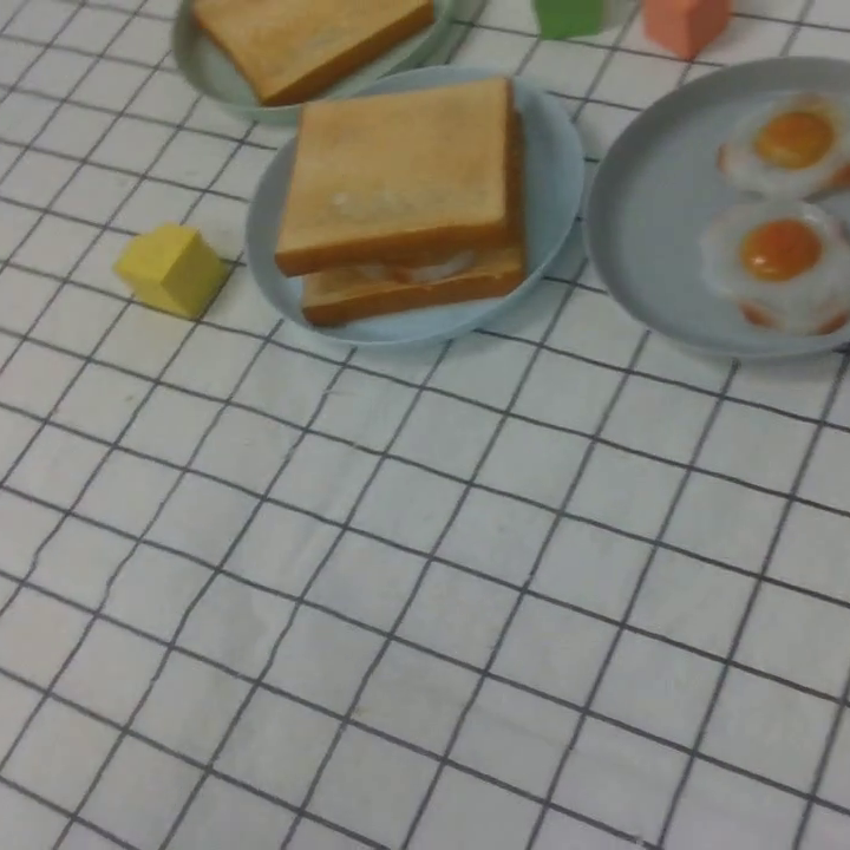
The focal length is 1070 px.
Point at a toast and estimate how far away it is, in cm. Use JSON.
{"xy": [397, 198], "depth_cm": 54.1}
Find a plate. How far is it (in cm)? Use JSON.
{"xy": [660, 193], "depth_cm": 56.3}
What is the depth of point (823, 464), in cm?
47.7
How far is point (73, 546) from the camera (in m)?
0.536
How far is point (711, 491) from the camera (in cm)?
48.2
